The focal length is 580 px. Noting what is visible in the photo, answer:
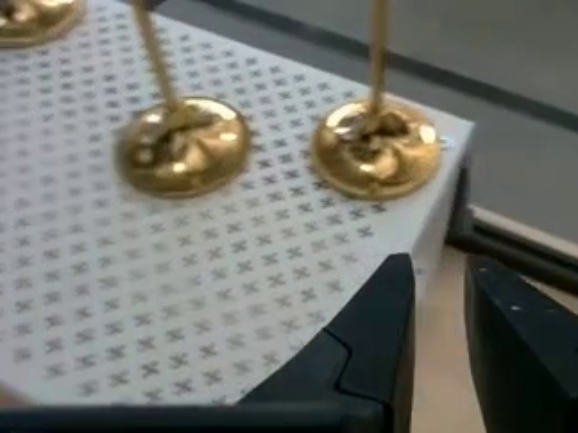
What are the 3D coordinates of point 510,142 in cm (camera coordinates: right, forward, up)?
(62.6, 157.1, 20.9)

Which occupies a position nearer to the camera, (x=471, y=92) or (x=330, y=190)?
(x=330, y=190)

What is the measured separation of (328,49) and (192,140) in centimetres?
169.4

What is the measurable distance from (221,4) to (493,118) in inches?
41.54

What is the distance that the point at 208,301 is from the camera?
0.861ft

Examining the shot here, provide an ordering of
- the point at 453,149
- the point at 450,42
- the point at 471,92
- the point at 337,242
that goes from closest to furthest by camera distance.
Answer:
the point at 337,242, the point at 453,149, the point at 471,92, the point at 450,42

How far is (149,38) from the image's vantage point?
10.10 inches

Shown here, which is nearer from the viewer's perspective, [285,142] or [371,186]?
[371,186]

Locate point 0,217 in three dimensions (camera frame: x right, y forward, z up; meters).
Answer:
(-0.131, 0.298, 0.000)

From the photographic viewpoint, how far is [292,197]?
0.292 m

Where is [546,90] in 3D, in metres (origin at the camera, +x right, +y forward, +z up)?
(0.792, 1.683, 0.389)

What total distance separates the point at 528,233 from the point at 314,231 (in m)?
0.213

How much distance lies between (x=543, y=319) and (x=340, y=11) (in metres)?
2.086

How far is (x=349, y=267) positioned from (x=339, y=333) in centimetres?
19.2

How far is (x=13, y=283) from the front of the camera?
0.276m

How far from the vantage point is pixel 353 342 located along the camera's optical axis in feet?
0.238

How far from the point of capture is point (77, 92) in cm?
34.9

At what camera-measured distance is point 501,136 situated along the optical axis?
1.589m

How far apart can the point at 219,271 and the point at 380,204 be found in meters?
0.081

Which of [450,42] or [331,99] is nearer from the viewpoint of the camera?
[331,99]

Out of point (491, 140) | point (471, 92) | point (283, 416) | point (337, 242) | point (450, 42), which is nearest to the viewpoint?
point (283, 416)

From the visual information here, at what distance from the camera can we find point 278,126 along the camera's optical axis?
1.053 feet

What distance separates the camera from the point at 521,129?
1.595 meters
